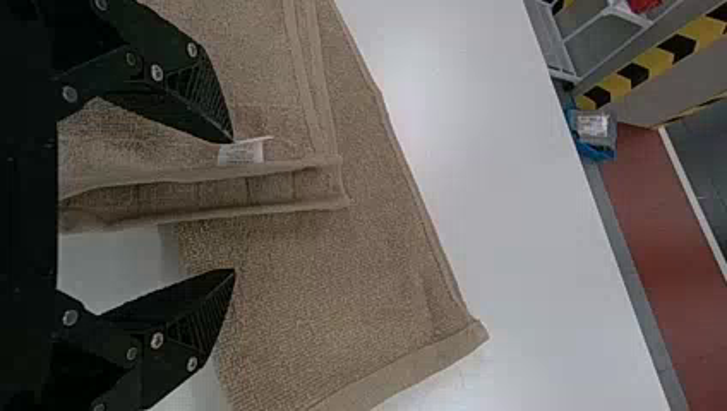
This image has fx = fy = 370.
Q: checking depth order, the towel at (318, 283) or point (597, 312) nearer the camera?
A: The towel at (318, 283)
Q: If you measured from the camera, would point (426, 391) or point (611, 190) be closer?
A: Point (426, 391)
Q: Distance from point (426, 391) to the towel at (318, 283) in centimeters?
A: Around 10.1 centimeters
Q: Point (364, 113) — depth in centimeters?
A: Around 29.2 centimeters
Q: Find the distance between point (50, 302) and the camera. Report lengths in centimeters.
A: Around 9.2 centimeters
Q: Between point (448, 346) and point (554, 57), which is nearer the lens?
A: Point (448, 346)
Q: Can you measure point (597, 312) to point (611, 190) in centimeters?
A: Around 193.3 centimeters
